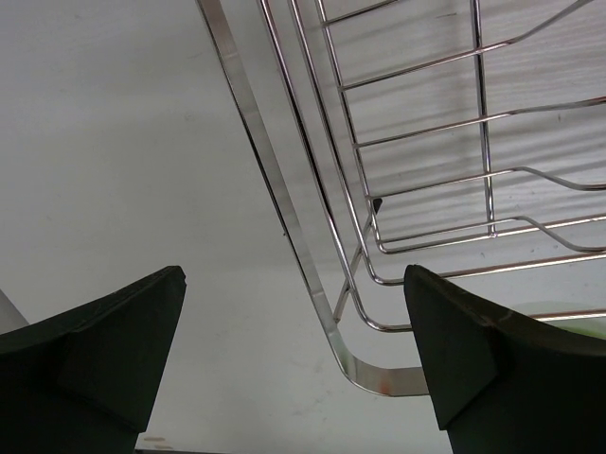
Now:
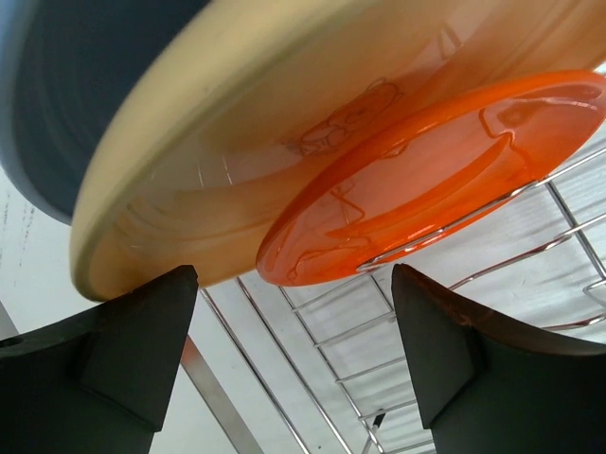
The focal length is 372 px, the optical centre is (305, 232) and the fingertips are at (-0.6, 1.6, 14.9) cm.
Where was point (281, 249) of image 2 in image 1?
out of view
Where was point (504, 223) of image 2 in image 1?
out of view
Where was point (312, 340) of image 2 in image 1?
[336, 82]
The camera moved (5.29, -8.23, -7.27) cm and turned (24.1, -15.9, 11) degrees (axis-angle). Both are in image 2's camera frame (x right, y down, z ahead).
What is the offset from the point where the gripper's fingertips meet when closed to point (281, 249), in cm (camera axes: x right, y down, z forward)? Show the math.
In image 1: out of view, so can't triangulate
Depth by eye ≈ 14.2 cm
Right of the camera = (x - centre x) × depth / focal length = (281 - 305) × 14.2 / 372 = -0.9 cm
Down from the camera = (y - centre y) × depth / focal length = (249 - 232) × 14.2 / 372 = 0.6 cm
From the fingertips = (right, down, depth) - fingertips = (-0.9, 0.6, 14.2) - (-0.6, 1.6, 14.9) = (-0.3, -1.0, -0.7) cm
Would closing now pinch that exact spot? maybe
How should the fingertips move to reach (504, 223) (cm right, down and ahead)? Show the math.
In image 1: out of view, so can't triangulate
Depth by eye ≈ 22.2 cm
Right of the camera = (x - centre x) × depth / focal length = (504 - 305) × 22.2 / 372 = 11.9 cm
Down from the camera = (y - centre y) × depth / focal length = (223 - 232) × 22.2 / 372 = -0.5 cm
From the fingertips = (right, down, depth) - fingertips = (11.9, -0.5, 22.2) - (-0.6, 1.6, 14.9) = (12.5, -2.1, 7.3) cm
Would closing now pinch that exact spot? no
